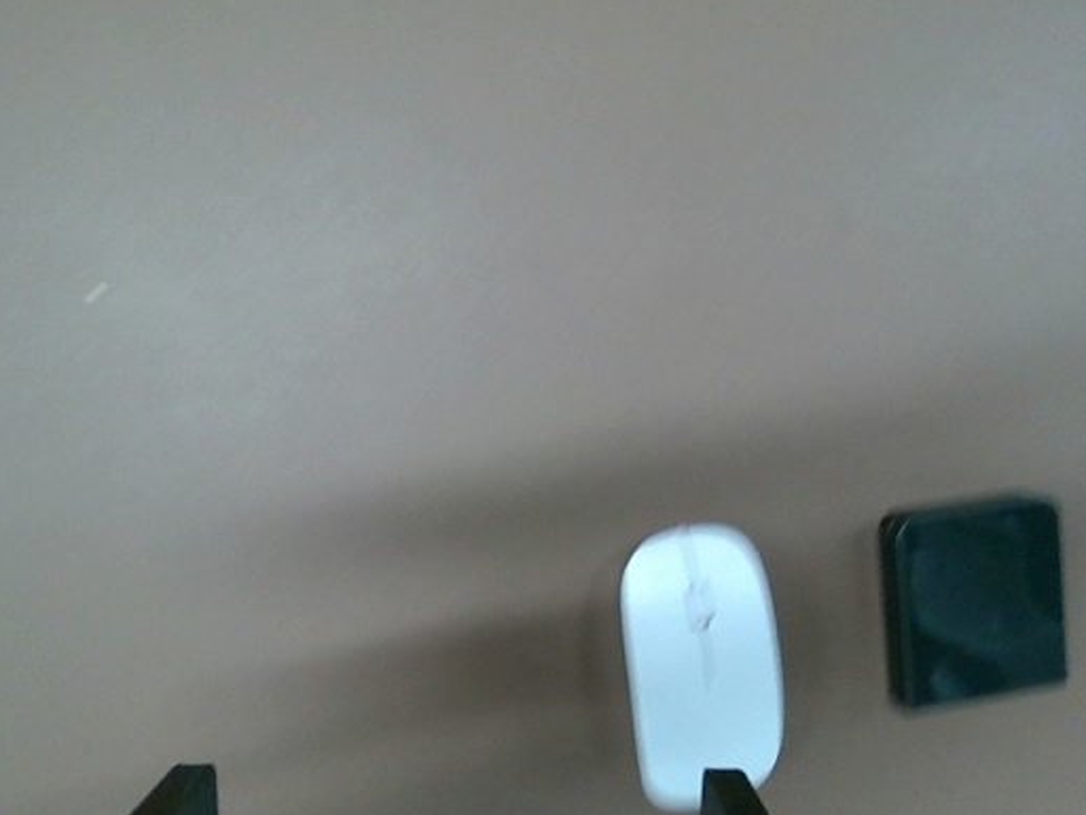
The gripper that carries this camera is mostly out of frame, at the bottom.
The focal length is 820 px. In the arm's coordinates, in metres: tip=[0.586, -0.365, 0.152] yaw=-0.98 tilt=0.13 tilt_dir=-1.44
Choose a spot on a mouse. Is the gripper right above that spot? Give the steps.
Mouse: pixel (697, 606)
Going straight down, the gripper lands at: (439, 580)
Error right in the picture: about 0.096 m
Error up in the picture: about -0.011 m
Picture right, in the arm's axes = (cos(yaw), sin(yaw)) = (cos(-0.98), sin(-0.98)) = (0.557, -0.830)
Picture up, in the arm's axes = (-sin(yaw), cos(yaw)) = (0.830, 0.557)
Move = error right * picture right + error up * picture up = 0.096 * (0.557, -0.830) + (-0.011) * (0.830, 0.557) = (0.044, -0.086) m
New position = tip + move = (0.586, -0.365) + (0.044, -0.086) = (0.630, -0.451) m
Distance to move = sqrt(0.044^2 + (-0.086)^2) = 0.097 m
Lined up (within 0.02 m)? 0.097 >= 0.02, so no
